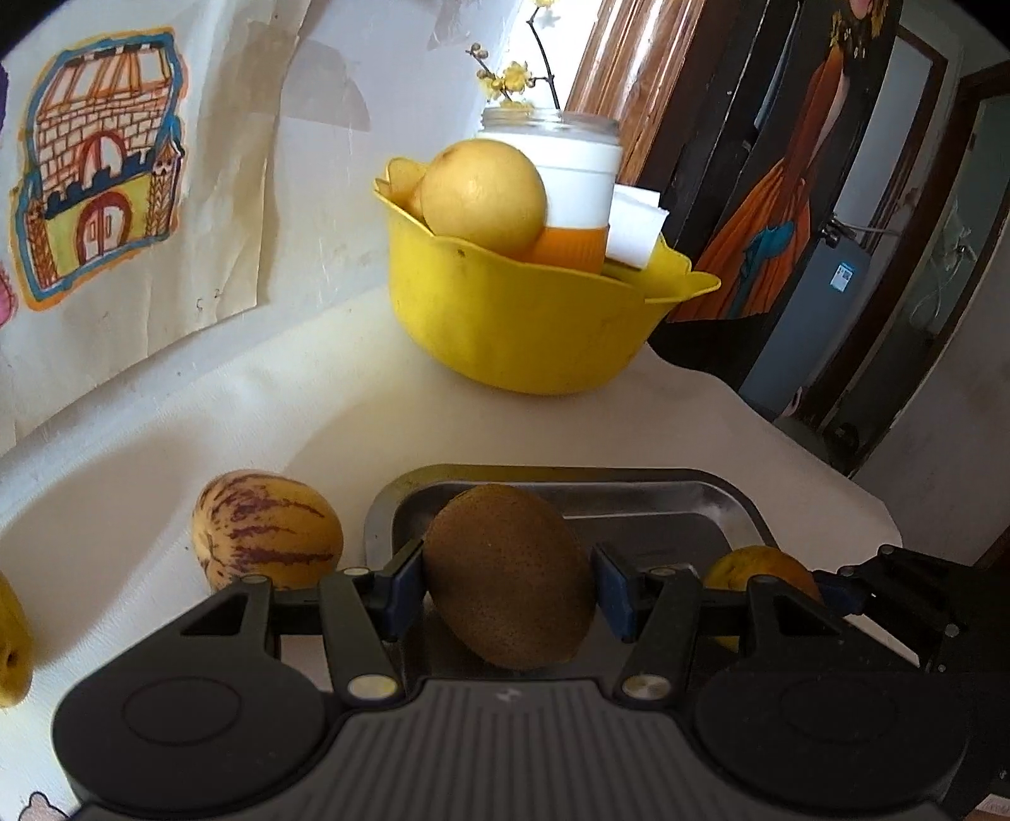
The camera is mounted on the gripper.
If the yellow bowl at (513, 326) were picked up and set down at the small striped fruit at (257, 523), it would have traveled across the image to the left.
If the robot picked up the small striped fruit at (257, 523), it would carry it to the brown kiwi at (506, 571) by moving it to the right in the frame.
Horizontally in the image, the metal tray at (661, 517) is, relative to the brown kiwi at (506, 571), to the right.
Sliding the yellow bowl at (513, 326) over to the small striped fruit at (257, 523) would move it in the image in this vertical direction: down.
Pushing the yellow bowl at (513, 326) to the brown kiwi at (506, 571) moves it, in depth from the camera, closer
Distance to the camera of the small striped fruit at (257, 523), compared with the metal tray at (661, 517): closer.
